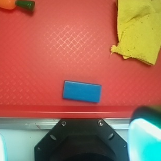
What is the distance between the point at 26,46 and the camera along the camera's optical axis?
0.28m

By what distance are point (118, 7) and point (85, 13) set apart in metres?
0.06

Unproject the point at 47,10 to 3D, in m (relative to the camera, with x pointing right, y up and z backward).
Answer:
(-0.058, 0.121, -0.289)

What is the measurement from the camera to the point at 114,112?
28.4 cm

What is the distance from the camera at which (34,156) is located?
26.4 centimetres

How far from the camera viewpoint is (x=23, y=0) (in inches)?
10.61

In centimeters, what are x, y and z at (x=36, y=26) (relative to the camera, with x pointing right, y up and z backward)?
(-7.5, 9.2, -28.6)

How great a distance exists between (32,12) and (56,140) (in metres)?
0.22

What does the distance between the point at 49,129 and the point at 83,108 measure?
6.7 cm

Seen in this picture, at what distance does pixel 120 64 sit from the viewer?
298mm

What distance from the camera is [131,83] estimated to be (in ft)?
0.98

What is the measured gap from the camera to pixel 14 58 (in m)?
0.28

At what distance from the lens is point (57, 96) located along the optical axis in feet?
0.94

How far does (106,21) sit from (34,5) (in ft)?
0.42

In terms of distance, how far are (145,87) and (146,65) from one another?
0.04m

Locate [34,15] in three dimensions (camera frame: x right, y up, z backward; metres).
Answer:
(-0.080, 0.113, -0.286)

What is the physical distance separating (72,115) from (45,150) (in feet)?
0.22

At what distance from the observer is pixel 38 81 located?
0.28 m
